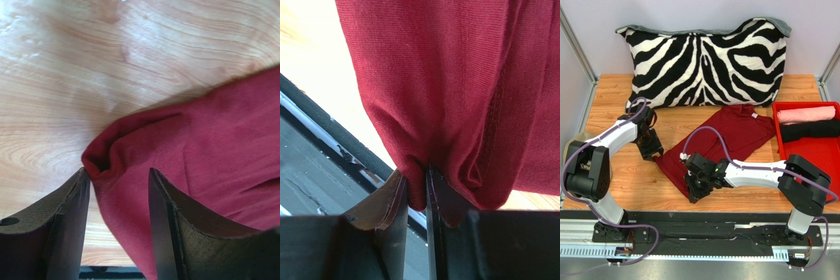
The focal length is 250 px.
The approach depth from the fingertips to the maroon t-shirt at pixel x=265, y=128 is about two inches.
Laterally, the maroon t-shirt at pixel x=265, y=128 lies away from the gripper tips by four inches right.
